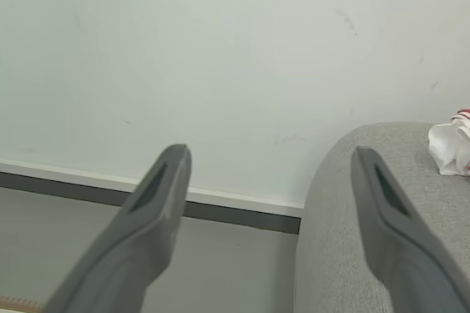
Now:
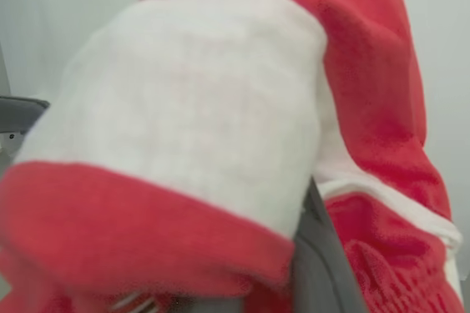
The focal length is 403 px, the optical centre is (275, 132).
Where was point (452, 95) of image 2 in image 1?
[276, 36]
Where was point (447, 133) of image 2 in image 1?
[277, 72]
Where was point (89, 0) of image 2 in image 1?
out of view
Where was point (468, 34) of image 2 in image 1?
out of view
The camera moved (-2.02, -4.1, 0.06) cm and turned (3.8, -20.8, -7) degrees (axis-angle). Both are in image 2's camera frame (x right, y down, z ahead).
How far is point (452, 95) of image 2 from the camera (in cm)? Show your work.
Match in image 1: (276, 36)
Lens distortion: small
With the camera's turn undone = (276, 36) rotated by (-3.8, 20.8, 7) degrees = (439, 68)
Disparity in y = 68 - 95 = -27 px
Pixels from centre = 68 - 132 = -64 px
Depth = (focal length * move down - pixels from centre * move ahead) / disparity = (403 * (-4.1) - (-64) * 0.06) / (-27) = (-1652.3 - (-3.84)) / (-27) = -1648.46 / (-27) = 61.1 cm
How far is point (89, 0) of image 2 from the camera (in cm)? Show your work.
Match in image 1: out of view, so can't triangulate
Depth by eye: about 86.4 cm
